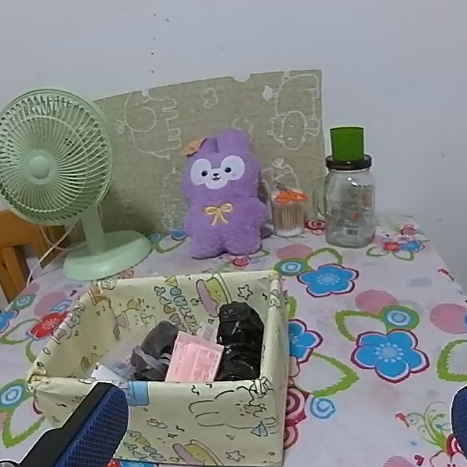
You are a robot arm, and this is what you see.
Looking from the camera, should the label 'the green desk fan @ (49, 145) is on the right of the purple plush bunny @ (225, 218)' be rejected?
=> Yes
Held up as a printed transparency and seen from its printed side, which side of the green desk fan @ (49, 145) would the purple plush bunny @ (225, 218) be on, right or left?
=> Right
